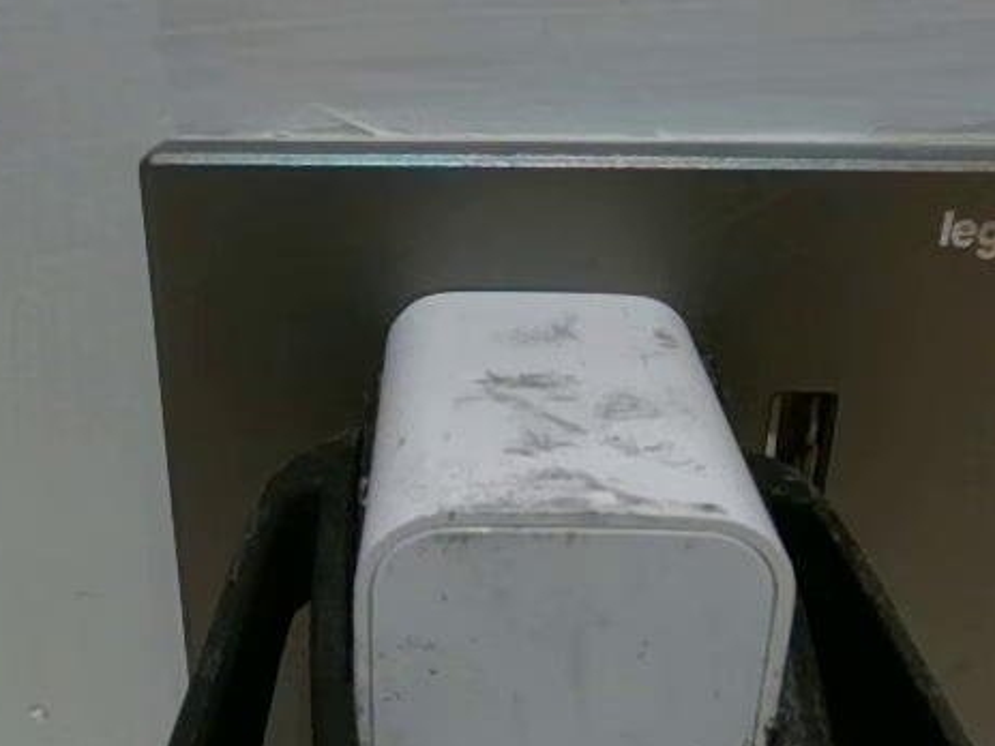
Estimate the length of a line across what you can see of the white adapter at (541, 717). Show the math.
True size ≈ 3.0 cm
Endpoints: (356, 714), (774, 723)
Apparent size = √((774 - 356)² + (723 - 714)²) = 418 px
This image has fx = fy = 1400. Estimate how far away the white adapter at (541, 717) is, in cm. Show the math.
Depth = focal length × true size / apparent size = 1400 × 3.0 / 418 = 10.0 cm
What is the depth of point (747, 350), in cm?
13.0
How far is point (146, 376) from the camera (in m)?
0.142
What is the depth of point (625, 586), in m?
0.096
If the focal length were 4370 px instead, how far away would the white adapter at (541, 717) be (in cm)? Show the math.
Depth = focal length × true size / apparent size = 4370 × 3.0 / 418 = 31.4 cm
